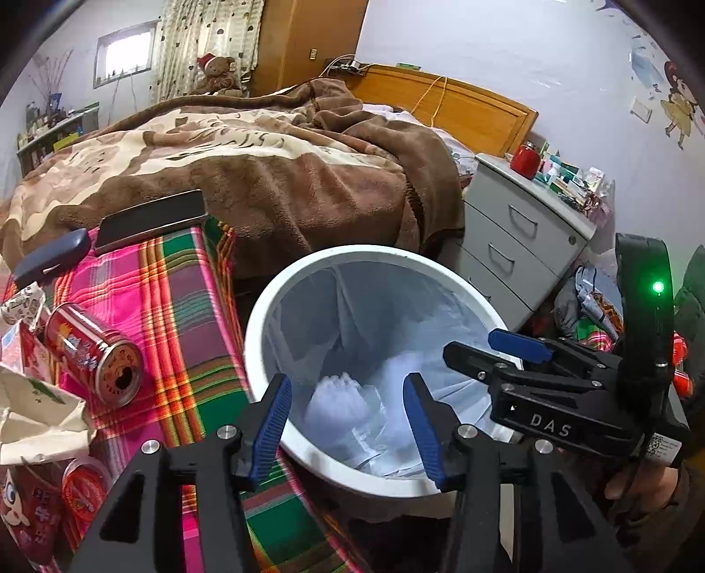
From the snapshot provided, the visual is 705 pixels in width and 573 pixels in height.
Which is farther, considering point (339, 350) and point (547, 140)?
point (547, 140)

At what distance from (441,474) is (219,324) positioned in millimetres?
184

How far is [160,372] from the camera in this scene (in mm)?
153

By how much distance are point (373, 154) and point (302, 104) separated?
80.0cm

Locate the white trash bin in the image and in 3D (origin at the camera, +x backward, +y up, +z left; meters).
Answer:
[264, 318], at (-0.195, -0.006, 0.064)

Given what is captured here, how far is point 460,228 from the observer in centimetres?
74.0

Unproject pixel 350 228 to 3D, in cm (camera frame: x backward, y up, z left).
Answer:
(-58.4, 17.9, 0.0)

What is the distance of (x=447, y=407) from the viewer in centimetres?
8.8

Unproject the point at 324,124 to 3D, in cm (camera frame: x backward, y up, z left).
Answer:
(-79.9, 65.3, 8.9)

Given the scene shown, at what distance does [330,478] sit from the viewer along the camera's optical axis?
0.13m

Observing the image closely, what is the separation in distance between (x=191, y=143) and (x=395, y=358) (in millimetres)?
818

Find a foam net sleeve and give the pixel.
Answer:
(339, 401)

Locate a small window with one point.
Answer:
(125, 53)

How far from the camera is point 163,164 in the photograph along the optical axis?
438 mm

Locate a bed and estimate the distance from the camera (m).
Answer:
(264, 167), 0.488 m

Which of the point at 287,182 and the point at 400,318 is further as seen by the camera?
the point at 287,182

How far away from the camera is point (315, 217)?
1.748ft

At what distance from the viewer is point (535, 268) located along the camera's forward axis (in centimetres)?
60.3

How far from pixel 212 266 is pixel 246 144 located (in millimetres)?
536

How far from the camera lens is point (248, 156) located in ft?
1.57

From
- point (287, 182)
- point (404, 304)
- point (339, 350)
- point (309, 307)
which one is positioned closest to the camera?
point (309, 307)
